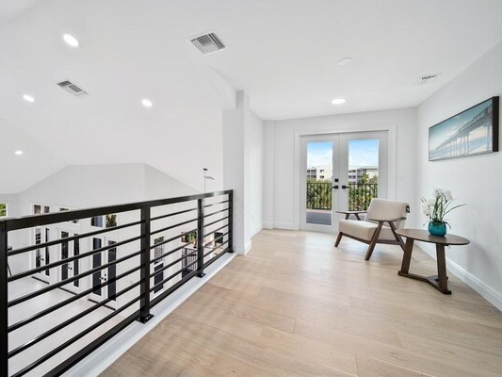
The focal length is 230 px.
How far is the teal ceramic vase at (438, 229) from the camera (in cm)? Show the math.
Edge pixels: (427, 228), (447, 228)
Actual span ≈ 20.4 cm
Apparent span = 447 - 427 = 20 px
Depth = focal length × actual span / apparent span = 230 × 20.4 / 20 = 234.6 cm
